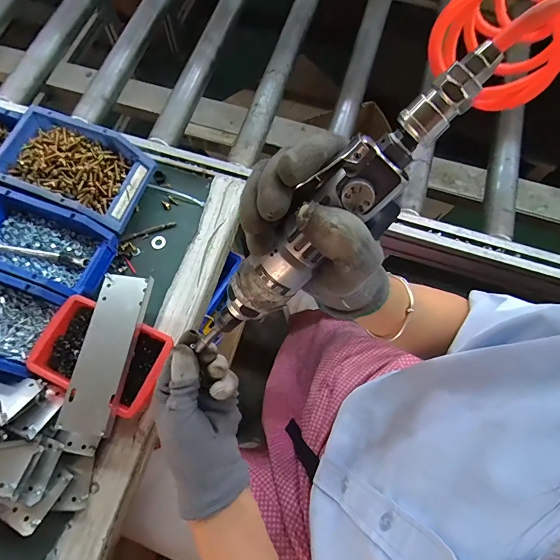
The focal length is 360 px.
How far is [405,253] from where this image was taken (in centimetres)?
62.3

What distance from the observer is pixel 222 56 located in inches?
55.14

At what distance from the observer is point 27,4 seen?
1060mm

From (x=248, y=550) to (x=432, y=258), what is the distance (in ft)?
1.607

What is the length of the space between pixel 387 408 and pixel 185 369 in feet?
0.627

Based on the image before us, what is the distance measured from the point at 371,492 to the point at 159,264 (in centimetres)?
38.8

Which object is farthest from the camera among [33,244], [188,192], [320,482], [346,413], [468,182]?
[468,182]

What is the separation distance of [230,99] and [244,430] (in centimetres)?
126.4

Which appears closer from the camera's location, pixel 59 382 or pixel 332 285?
pixel 332 285

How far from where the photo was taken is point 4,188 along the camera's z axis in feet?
1.570

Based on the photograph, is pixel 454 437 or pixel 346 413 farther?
pixel 346 413

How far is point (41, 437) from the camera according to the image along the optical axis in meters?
0.409

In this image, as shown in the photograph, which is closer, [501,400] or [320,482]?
[501,400]

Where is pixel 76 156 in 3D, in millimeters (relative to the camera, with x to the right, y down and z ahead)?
(-278, -168, 498)

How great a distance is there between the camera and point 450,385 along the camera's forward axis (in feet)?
0.922

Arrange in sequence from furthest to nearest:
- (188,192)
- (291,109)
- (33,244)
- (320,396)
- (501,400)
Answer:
(291,109) → (320,396) → (188,192) → (33,244) → (501,400)

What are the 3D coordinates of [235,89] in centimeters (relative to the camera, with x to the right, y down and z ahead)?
(-17.8, -76.3, 146.0)

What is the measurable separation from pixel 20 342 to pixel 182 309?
0.192m

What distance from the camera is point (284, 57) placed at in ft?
2.358

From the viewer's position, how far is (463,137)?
0.803 metres

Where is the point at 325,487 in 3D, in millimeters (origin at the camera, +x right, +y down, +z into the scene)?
(44, 203, 357)

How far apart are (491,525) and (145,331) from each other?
36.8 cm

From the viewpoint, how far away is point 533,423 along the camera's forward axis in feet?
0.674
